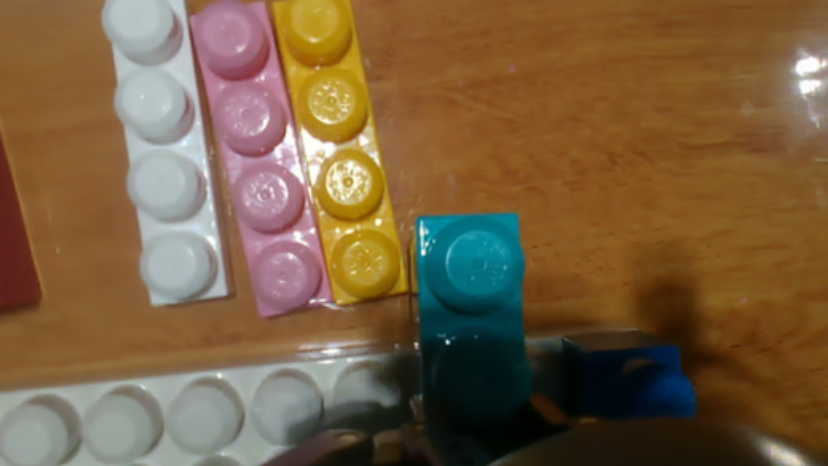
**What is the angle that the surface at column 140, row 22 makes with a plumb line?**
86 deg

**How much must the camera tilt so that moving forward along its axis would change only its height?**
6 deg

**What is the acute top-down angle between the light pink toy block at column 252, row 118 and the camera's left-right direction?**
77 deg

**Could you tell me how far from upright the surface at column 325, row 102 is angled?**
84 deg

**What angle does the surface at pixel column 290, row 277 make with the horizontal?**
1 deg

